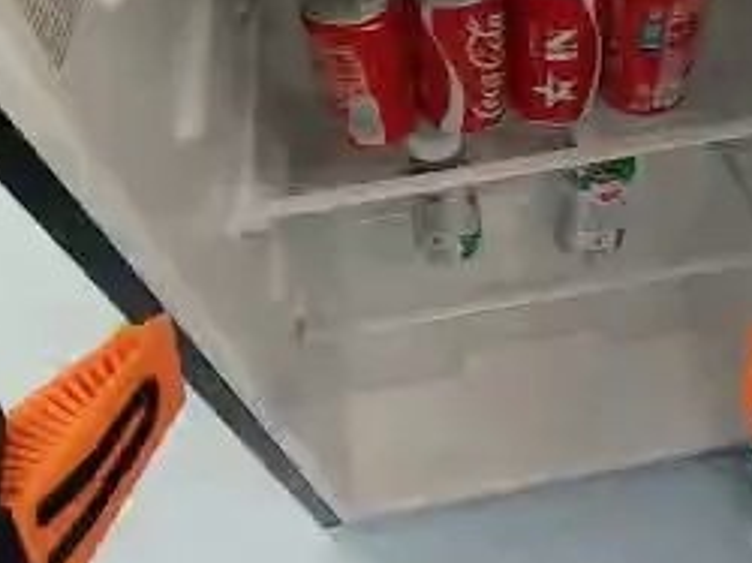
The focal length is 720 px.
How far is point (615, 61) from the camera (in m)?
0.427
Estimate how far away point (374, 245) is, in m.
0.586
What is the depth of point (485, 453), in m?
0.702
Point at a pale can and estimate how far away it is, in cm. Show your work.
Position in the image: (350, 7)
Edge pixels: (313, 65), (407, 42)
Span in pixels = √((407 − 313)² + (65 − 42)²) = 97 px
Physical span ≈ 5.3 cm
Distance = focal length × physical span / span in pixels = 720 × 5.3 / 97 = 39.3 cm
